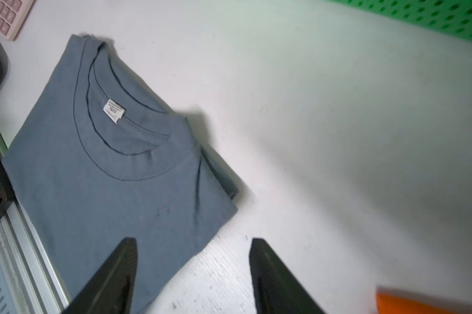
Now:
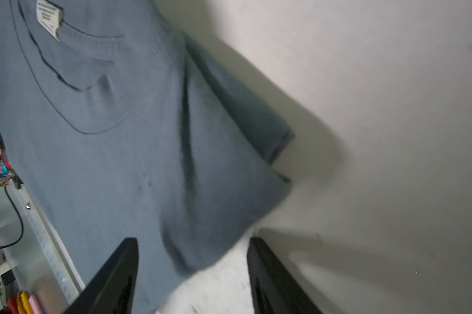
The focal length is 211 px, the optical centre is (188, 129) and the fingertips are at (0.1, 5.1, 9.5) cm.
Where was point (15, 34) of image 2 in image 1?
[72, 108]
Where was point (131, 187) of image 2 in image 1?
[152, 213]
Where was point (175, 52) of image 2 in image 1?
[195, 150]
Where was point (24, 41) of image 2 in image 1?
[80, 115]
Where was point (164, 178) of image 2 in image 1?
[177, 207]
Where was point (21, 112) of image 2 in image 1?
[47, 157]
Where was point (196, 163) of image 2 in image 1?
[200, 198]
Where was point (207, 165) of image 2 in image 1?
[206, 199]
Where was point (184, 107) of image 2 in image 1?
[198, 173]
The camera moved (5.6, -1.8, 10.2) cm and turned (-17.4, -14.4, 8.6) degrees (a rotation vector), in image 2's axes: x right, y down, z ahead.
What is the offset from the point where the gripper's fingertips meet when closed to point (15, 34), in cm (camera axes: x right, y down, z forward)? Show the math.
Match in image 1: (72, 108)
Lens distortion: small
Corrected for the turn = (72, 108) rotated by (17.4, 14.4, -8.6) degrees = (123, 59)
Parallax in x = 123 - 15 = 108 px
Pixels from centre = 123 - 188 = -65 px
Depth = (focal length × move right - pixels from centre × move ahead) / parallax = (211 × 5.6 - (-65) × 10.2) / 108 = (1181.6 - (-663)) / 108 = 1844.6 / 108 = 17.1 cm
Right of the camera ≈ -14.1 cm
Down from the camera ≈ -7.2 cm
Offset = (right, down, depth) - fingertips = (-14.1, -7.2, 17.1) - (0.1, 5.1, 9.5) = (-14.2, -12.3, 7.6) cm
Between the fingers? no
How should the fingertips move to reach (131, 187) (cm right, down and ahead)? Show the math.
Match in image 1: (152, 213)
Lens distortion: small
Corrected for the turn = (152, 213) rotated by (17.4, 14.4, -8.6) degrees = (214, 145)
Parallax in x = 214 - 131 = 83 px
Pixels from centre = 214 - 188 = 26 px
Depth = (focal length × move right - pixels from centre × move ahead) / parallax = (211 × 5.6 - 26 × 10.2) / 83 = (1181.6 - 265.2) / 83 = 916.4 / 83 = 11.0 cm
Right of the camera ≈ -3.0 cm
Down from the camera ≈ 2.8 cm
Offset = (right, down, depth) - fingertips = (-3.0, 2.8, 11.0) - (0.1, 5.1, 9.5) = (-3.1, -2.3, 1.5) cm
Between the fingers? no
